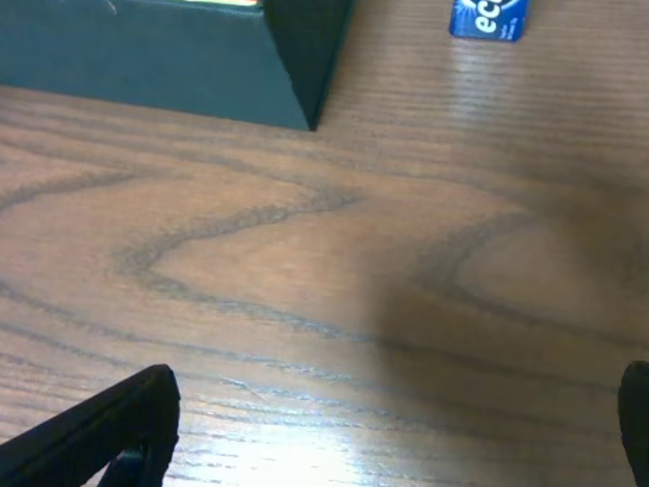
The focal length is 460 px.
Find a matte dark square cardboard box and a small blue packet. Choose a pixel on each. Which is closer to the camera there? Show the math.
Matte dark square cardboard box: pixel (214, 59), depth ≈ 18.9 cm
Small blue packet: pixel (503, 2), depth ≈ 22.2 cm
Comparison: 18.9 < 22.2
Answer: matte dark square cardboard box
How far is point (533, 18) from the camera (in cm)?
24.5
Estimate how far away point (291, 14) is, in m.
0.184
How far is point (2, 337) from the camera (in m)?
0.204
